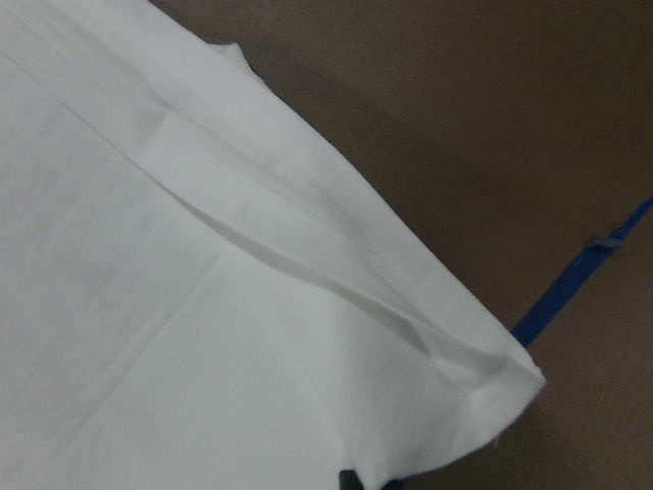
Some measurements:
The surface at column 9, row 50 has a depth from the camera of 25.3 cm.
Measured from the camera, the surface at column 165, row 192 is 23.8 cm away.
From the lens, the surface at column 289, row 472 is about 22.0 cm away.
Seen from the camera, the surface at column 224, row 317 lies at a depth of 23.1 cm.
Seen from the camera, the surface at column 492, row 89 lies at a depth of 22.1 cm.
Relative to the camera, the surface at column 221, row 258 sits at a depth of 23.3 cm.
